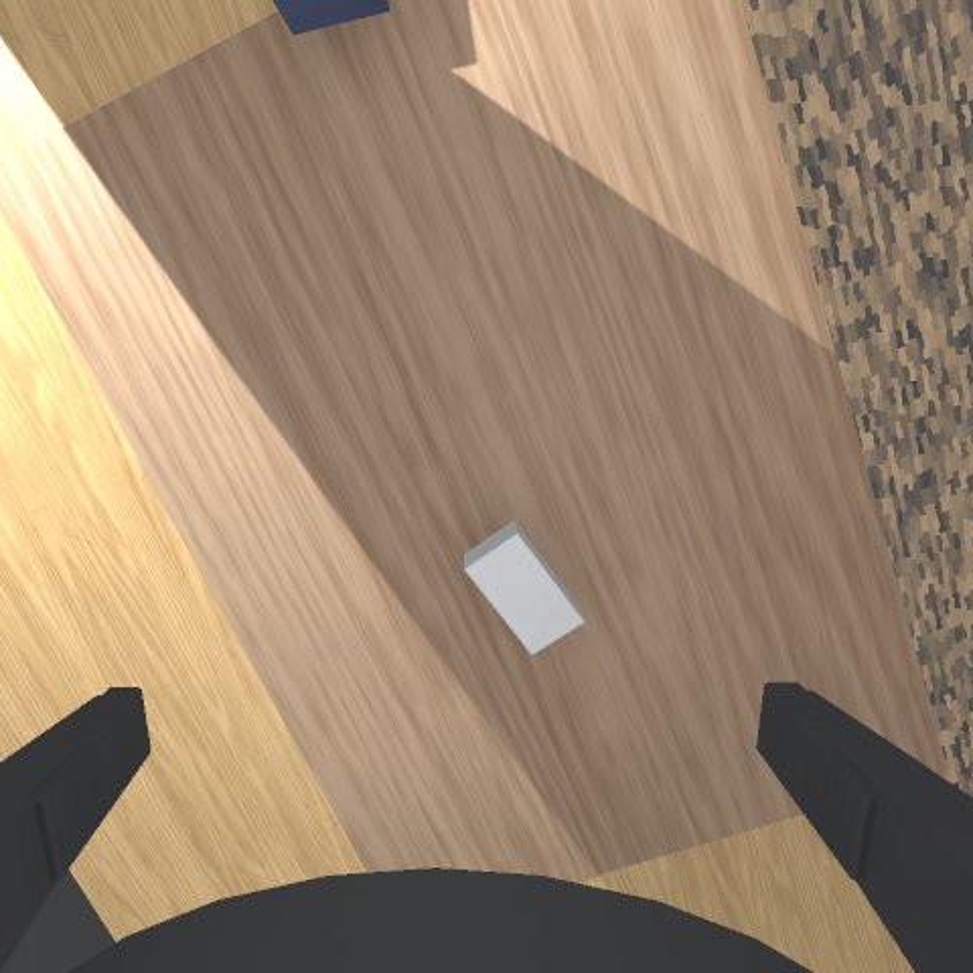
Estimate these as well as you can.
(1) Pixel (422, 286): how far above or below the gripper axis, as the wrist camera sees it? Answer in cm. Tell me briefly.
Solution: 9.0 cm up relative to the gripper axis.
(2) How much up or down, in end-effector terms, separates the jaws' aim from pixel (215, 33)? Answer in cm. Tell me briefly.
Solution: Should be 22.3 cm up.
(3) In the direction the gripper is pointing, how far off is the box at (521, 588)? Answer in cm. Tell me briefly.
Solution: Around 26.5 cm forward.
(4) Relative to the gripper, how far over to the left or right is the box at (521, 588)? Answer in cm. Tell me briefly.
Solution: Around 4.5 cm right.
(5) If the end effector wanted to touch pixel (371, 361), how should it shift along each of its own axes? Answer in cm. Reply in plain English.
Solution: 4.9 cm left, 4.6 cm up and 29.4 cm forward, relative to the hand.
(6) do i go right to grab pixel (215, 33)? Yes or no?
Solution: no
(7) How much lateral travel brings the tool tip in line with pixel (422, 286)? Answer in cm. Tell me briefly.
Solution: 1.7 cm left or so.
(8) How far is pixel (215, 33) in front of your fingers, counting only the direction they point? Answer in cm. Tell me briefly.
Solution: Looks like 29.5 cm.
